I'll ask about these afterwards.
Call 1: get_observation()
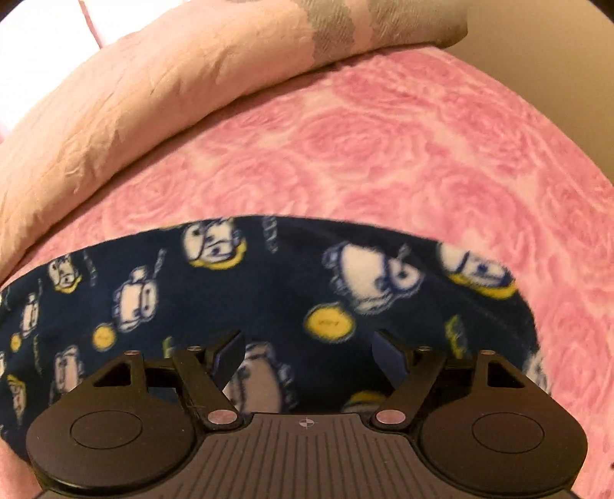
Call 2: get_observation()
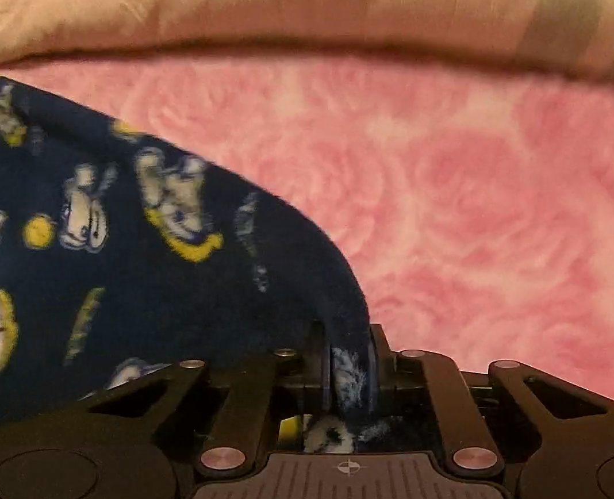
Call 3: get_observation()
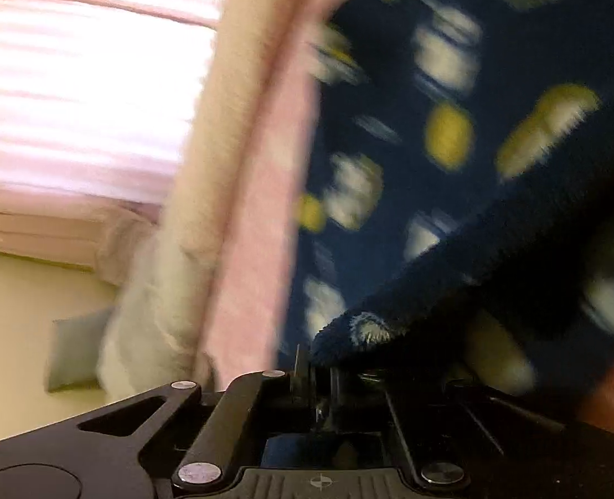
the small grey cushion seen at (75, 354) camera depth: 161.4 cm
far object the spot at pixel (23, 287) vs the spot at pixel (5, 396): the spot at pixel (23, 287)
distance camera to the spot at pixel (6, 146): 157.3 cm
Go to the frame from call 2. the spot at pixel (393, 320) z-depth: 20.8 cm
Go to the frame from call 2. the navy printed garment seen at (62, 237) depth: 19.2 cm
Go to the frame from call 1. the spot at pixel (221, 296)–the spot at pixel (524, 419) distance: 17.3 cm
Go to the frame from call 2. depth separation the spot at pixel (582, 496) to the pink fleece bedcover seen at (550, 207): 20.0 cm
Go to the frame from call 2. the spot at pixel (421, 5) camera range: 29.2 cm
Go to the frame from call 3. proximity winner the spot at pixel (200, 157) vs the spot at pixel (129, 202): the spot at pixel (200, 157)
